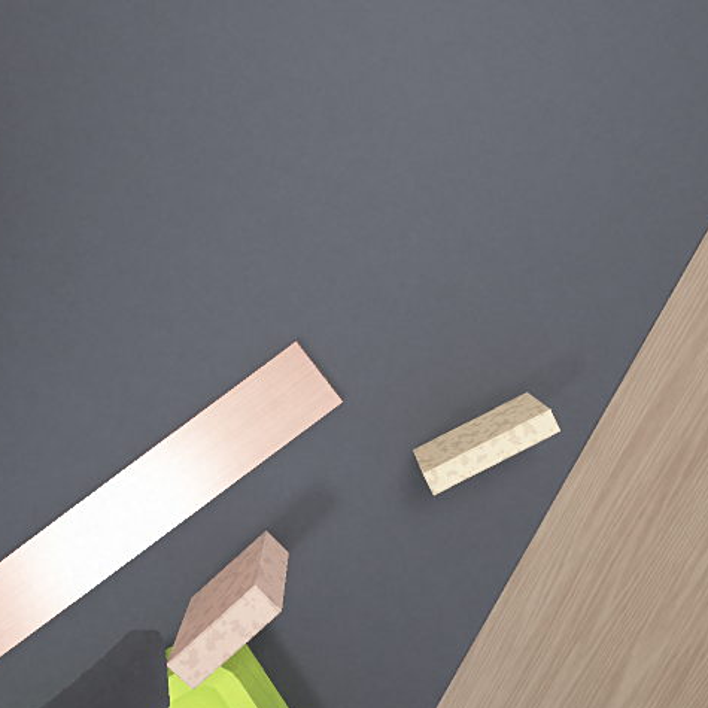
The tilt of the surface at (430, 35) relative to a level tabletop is 0°.
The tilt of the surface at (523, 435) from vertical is 89°.
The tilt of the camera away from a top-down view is 8°.
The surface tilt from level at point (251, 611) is 0°.
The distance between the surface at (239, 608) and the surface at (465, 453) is 9.2 centimeters.
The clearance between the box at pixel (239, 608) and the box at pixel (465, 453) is 6.2 centimeters.
